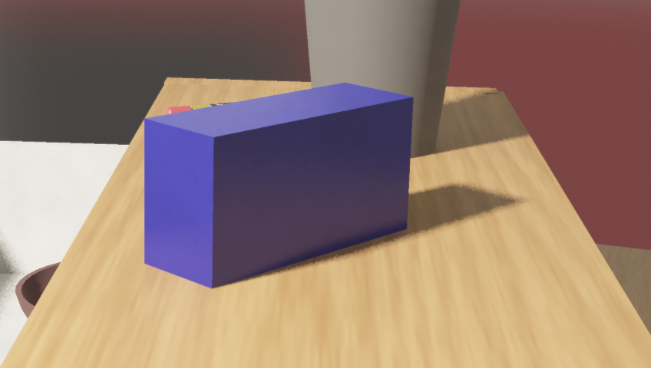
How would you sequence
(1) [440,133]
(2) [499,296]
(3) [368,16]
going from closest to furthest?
(2) [499,296], (3) [368,16], (1) [440,133]

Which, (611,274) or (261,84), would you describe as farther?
(261,84)

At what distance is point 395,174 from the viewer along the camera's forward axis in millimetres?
522

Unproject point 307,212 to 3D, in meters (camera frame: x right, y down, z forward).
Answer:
(-0.006, 0.010, 0.490)

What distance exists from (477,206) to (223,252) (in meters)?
0.14

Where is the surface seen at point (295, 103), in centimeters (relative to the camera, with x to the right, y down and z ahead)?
(-1.1, -2.9, 50.3)

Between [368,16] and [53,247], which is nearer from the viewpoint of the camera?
[368,16]

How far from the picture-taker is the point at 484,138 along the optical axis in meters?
0.69

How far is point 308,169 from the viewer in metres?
0.49

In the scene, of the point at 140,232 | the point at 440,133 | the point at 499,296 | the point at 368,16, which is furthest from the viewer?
the point at 440,133

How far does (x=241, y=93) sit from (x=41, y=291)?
6.15 inches

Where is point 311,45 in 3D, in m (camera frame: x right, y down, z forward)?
(-0.007, -0.064, 0.642)

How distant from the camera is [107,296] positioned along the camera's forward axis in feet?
1.48

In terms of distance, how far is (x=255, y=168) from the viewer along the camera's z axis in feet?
1.53

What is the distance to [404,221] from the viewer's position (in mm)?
533

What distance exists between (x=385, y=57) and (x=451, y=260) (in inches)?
5.81

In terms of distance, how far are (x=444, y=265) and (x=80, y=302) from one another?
0.429 feet

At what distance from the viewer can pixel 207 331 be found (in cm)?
42.5

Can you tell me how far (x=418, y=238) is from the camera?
0.52m

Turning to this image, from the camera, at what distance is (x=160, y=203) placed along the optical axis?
0.47m

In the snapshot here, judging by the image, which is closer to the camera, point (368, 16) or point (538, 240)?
point (538, 240)

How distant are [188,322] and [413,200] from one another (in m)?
0.17
